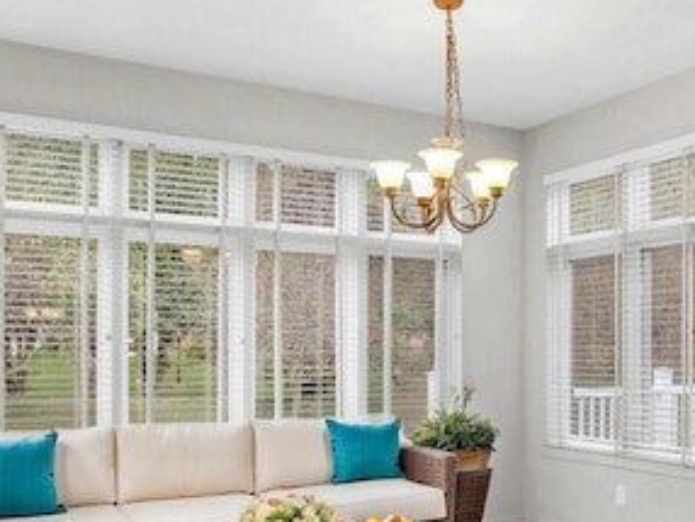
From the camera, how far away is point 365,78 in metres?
5.29

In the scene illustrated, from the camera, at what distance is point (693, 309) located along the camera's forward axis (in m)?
4.69

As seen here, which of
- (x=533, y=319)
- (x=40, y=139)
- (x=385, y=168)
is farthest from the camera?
(x=533, y=319)

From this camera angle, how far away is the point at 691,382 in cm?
466

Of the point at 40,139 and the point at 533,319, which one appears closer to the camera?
the point at 40,139

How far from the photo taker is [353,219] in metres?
5.71

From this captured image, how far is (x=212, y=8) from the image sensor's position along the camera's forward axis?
14.2 ft

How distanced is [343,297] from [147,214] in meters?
1.29

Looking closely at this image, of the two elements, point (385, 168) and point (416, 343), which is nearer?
point (385, 168)

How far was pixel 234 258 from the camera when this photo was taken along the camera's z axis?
5340mm

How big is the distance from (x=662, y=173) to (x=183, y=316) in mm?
2952

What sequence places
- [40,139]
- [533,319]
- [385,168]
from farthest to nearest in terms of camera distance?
[533,319]
[40,139]
[385,168]

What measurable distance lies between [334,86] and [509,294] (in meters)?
1.90

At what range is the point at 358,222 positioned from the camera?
5.71 meters

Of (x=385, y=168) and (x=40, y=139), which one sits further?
(x=40, y=139)

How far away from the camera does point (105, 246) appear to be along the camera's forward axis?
16.6 ft

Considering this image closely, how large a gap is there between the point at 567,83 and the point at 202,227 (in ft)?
7.66

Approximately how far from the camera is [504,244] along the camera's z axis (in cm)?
614

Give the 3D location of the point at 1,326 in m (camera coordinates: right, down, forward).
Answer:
(-1.78, 0.36, 4.77)

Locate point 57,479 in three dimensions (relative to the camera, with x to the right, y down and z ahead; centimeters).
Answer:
(-142, 109, 439)

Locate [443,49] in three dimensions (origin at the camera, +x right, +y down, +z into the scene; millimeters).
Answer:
(534, -1126, 4748)

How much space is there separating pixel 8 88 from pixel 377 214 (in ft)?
7.29

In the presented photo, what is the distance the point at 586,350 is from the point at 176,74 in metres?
3.05
